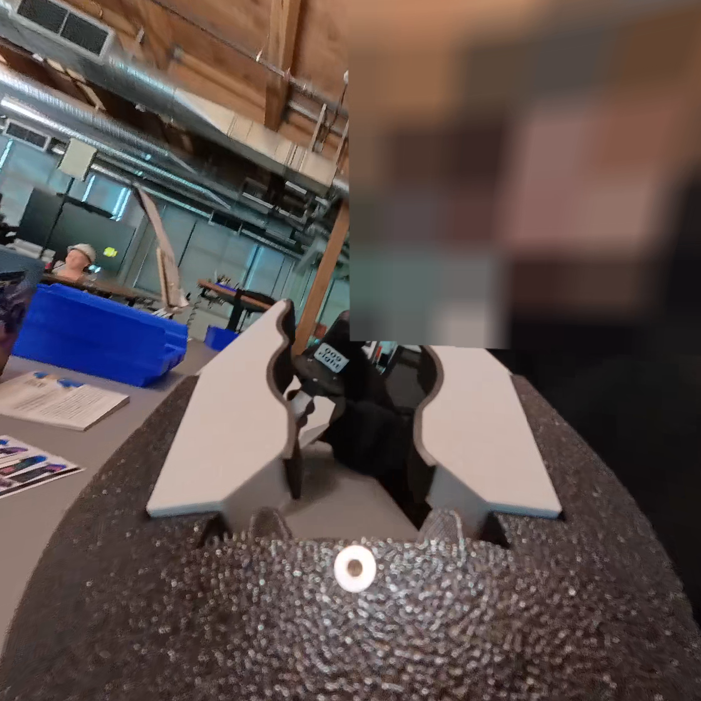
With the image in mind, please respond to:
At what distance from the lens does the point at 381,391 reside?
0.526 metres

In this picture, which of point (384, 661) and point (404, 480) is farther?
point (404, 480)

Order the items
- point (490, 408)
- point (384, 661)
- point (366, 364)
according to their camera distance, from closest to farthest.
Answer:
1. point (384, 661)
2. point (490, 408)
3. point (366, 364)

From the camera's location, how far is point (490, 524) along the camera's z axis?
6.3cm

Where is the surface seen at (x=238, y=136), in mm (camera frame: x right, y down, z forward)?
(-1146, -2201, 3386)

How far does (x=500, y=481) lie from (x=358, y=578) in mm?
33

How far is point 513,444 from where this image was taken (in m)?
0.074

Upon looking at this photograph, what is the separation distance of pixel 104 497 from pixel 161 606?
0.028 metres

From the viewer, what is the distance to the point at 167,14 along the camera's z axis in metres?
3.122

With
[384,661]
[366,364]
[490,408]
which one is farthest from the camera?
[366,364]

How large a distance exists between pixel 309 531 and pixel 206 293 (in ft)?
10.785

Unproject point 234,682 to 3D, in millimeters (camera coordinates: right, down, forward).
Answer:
(-14, 39, 42)

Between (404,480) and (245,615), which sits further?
(404,480)

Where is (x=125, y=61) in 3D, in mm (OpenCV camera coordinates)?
(-2025, -2606, 2968)

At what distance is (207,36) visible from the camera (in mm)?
3210

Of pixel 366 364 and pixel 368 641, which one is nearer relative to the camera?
pixel 368 641

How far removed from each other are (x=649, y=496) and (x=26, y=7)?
479.2cm

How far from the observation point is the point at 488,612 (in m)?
0.047

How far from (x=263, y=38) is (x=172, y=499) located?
4.300 m

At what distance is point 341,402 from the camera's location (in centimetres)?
39.0

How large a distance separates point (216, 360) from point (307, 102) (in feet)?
15.010

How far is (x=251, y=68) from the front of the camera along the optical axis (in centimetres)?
344.5

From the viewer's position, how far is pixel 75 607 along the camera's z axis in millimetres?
52
